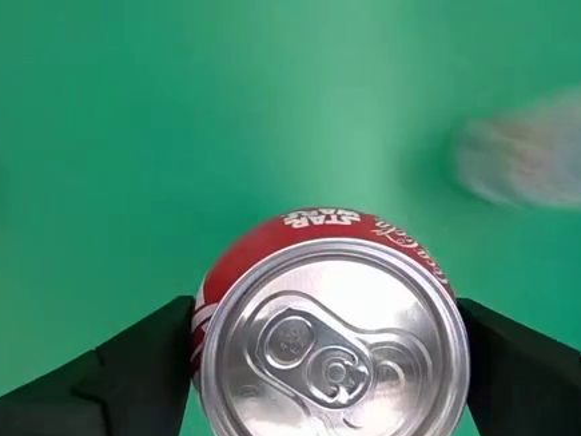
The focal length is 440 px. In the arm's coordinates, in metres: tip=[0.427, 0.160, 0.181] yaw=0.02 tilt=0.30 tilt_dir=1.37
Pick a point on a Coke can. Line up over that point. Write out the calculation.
Coke can: pixel (330, 355)
Going straight down, the gripper lands at: (324, 316)
Gap right in the image ≈ -0.003 m
Gap up in the image ≈ -0.002 m
Image right, in the arm's axes = (cos(yaw), sin(yaw)) = (cos(0.02), sin(0.02)) = (1.000, 0.020)
Image up, in the arm's axes = (-sin(yaw), cos(yaw)) = (-0.020, 1.000)
Move = gap right × image right + gap up × image up = -0.003 × (1.000, 0.020) + (-0.002) × (-0.020, 1.000) = (-0.003, -0.002) m
Target = tip + move = (0.427, 0.160) + (-0.003, -0.002) = (0.424, 0.158) m
Distance to move = √((-0.003)² + (-0.002)²) = 0.004 m
Already lined up (within 0.02 m)? 0.004 < 0.02, so yes
